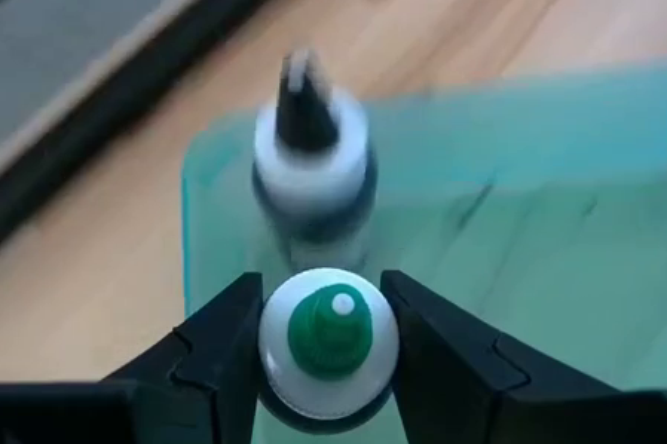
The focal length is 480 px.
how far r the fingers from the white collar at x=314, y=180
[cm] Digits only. 3
